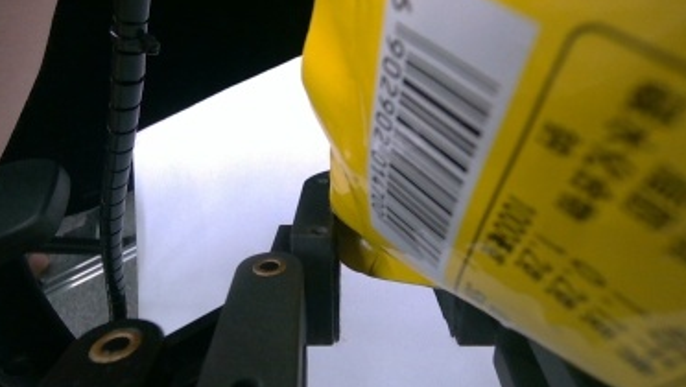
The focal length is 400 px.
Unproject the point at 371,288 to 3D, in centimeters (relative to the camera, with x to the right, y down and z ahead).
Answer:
(1.6, 5.2, 22.0)

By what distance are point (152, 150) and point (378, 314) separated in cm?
26.7

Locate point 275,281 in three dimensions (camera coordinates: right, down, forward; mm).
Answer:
(-11, 15, 68)

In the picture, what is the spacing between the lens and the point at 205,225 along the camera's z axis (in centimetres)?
28.6

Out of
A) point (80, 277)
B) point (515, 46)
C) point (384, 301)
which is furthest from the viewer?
point (80, 277)

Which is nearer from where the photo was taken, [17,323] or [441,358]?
[441,358]

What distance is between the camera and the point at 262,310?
6.2 cm

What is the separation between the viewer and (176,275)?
0.868 ft

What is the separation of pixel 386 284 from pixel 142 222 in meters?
0.198

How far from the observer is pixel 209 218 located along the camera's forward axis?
0.289m

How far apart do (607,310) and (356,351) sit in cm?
16.5

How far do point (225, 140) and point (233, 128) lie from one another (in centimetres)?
1.6

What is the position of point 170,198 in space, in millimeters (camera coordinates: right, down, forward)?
(-134, 4, 315)

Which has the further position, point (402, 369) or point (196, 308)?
point (196, 308)

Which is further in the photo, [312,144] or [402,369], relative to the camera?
[312,144]

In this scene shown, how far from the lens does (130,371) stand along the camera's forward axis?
0.179 feet

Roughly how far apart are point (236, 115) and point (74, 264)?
114.0 centimetres

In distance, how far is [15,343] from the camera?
30.8 cm

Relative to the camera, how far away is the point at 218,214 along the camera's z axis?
0.288 m

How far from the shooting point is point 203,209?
0.297 m

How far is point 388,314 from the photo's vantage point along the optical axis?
208 mm

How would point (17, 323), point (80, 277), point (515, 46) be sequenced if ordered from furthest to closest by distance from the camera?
point (80, 277), point (17, 323), point (515, 46)

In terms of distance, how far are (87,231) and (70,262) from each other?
0.337ft
